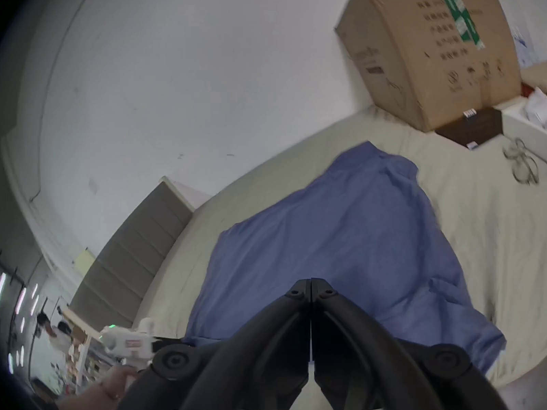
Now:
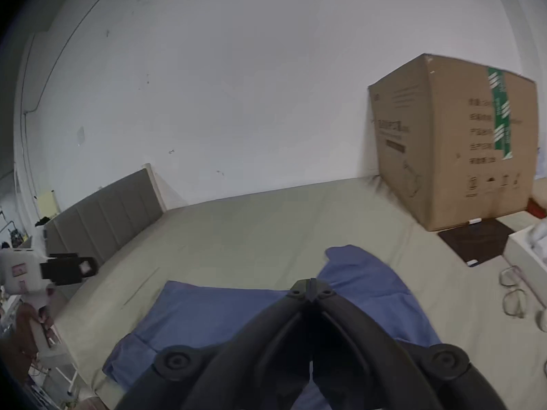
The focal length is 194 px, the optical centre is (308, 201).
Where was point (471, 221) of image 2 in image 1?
[466, 114]
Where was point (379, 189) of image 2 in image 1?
[377, 115]
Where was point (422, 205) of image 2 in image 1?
[414, 111]
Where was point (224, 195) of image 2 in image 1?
[241, 173]
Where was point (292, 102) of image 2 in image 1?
[270, 68]
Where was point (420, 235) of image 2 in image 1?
[419, 137]
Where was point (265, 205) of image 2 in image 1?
[278, 164]
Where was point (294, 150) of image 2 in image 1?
[288, 109]
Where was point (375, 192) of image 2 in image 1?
[373, 118]
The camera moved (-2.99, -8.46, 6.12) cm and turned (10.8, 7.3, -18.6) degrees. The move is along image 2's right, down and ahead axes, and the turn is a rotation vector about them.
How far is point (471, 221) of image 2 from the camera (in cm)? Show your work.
In image 1: (466, 114)
Lens distortion: too large to triangulate
Depth by eye ≈ 47.7 cm
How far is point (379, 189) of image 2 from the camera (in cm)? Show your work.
In image 1: (377, 115)
Lens distortion: too large to triangulate
Depth by eye ≈ 84.9 cm
